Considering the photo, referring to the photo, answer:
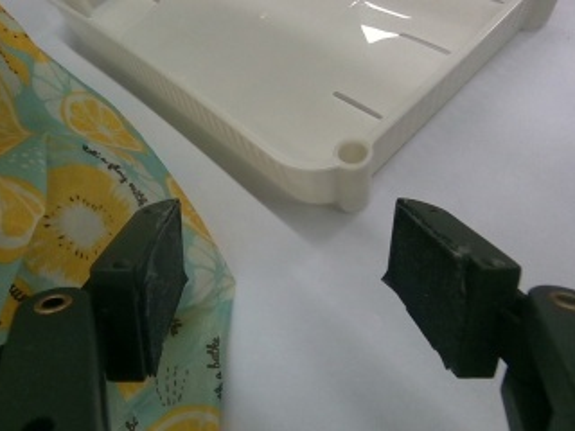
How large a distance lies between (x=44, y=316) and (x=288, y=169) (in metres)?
0.127

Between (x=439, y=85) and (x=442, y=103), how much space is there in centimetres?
2.8

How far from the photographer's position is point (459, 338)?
0.256ft

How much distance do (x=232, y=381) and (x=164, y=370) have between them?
30 millimetres

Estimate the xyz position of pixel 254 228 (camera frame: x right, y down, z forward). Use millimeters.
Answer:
(-18, 7, 203)

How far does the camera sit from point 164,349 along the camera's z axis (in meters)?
0.171

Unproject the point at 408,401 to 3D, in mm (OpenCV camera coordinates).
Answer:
(46, 71, 151)

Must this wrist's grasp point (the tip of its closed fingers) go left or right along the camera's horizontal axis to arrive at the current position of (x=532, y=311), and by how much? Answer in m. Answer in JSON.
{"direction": "right", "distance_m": 0.040}

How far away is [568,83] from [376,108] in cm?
10.0

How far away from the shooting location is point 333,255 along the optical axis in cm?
18.8

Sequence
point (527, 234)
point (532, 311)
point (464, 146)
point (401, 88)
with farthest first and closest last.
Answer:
point (401, 88) → point (464, 146) → point (527, 234) → point (532, 311)

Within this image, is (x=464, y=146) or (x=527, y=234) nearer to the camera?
(x=527, y=234)

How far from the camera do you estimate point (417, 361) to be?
0.158 metres

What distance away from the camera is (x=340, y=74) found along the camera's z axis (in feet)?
0.804

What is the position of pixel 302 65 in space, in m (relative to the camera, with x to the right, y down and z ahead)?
(0.010, -0.098, 0.255)

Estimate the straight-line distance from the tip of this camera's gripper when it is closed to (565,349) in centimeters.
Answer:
6.7

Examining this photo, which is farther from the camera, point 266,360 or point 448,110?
point 448,110

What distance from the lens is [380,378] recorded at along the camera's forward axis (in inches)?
6.18

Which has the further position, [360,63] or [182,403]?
[360,63]

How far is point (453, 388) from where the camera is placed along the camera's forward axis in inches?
5.93

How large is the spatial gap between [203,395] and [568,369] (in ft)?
0.446

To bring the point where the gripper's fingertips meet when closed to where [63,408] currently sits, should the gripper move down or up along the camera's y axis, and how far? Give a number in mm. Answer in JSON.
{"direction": "down", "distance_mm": 18}

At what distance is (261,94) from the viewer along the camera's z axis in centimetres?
24.9

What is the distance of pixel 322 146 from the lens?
21.8 centimetres

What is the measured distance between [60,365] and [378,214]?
16.3 cm

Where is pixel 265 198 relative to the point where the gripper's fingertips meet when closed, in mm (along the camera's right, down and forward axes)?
(-15, -16, 99)

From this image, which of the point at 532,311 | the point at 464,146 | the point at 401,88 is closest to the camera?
the point at 532,311
